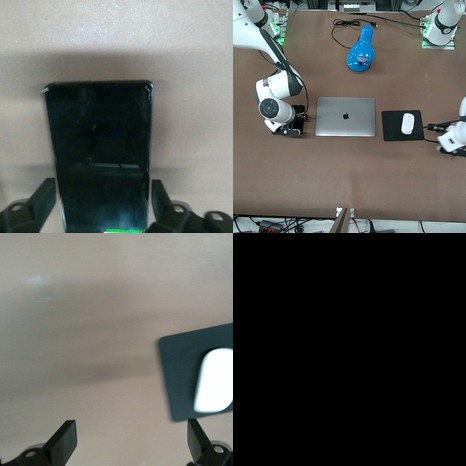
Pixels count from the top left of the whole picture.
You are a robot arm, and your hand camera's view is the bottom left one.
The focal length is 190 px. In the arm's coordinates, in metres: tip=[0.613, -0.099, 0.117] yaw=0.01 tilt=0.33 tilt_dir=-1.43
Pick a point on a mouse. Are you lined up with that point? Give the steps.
Mouse: at (218, 380)
Where the gripper would land: (133, 359)
Offset right in the image ≈ 0.125 m
Offset up in the image ≈ -0.030 m
Image right, in the arm's axes = (cos(yaw), sin(yaw)) = (cos(0.01), sin(0.01)) = (1.000, 0.010)
Image up, in the arm's axes = (-sin(yaw), cos(yaw)) = (-0.010, 1.000)
Move = offset right × image right + offset up × image up = 0.125 × (1.000, 0.010) + (-0.030) × (-0.010, 1.000) = (0.125, -0.029) m
Goal = tip + move = (0.613, -0.099) + (0.125, -0.029) = (0.738, -0.128) m
Length of the move = √(0.125² + (-0.029)²) = 0.128 m
Lined up (within 0.02 m)? 0.128 ≥ 0.02, so no
